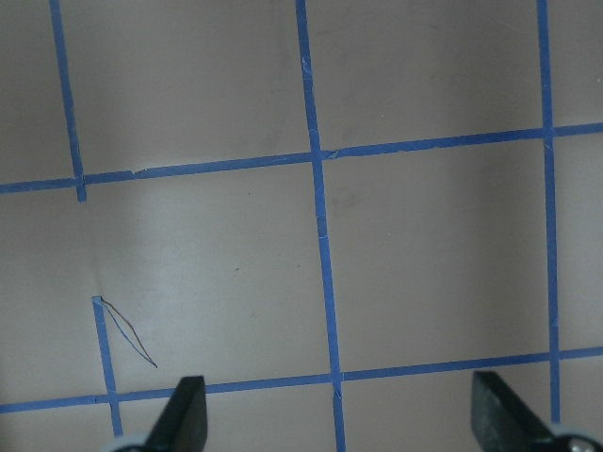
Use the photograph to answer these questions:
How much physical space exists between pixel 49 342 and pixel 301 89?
383 mm

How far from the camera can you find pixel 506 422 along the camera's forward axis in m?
0.12

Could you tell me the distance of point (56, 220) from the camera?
456 millimetres

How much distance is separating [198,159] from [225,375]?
235 mm

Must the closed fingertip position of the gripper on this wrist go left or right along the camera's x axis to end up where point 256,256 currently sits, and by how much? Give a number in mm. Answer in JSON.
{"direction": "left", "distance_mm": 64}

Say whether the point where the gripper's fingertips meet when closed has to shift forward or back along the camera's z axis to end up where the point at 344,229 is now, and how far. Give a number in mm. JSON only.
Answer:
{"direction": "forward", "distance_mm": 299}

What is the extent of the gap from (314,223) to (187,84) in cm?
19.1

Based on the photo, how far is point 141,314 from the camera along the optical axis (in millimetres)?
468

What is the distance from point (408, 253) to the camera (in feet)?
1.51

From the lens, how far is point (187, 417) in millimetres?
122

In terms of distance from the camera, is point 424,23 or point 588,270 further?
point 588,270

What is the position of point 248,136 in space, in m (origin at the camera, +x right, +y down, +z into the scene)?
(-0.060, -0.089, 0.446)

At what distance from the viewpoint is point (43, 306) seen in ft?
1.53

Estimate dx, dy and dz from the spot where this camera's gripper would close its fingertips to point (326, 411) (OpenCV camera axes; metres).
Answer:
(0.011, 0.150, 0.323)

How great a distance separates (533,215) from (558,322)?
12.2 centimetres

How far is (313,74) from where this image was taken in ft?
1.44

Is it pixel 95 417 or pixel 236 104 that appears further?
pixel 95 417

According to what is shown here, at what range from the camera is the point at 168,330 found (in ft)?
1.54

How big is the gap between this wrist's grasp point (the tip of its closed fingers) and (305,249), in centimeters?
30.3

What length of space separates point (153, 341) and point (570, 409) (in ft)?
1.54

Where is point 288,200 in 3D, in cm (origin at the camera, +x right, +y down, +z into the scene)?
(-1.9, -2.4, 45.4)

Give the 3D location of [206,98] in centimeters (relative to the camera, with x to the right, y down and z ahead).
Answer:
(-10.2, -12.6, 44.1)

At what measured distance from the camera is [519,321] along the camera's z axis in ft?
1.54

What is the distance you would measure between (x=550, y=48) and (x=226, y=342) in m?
0.45

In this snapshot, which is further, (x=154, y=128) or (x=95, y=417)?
(x=95, y=417)
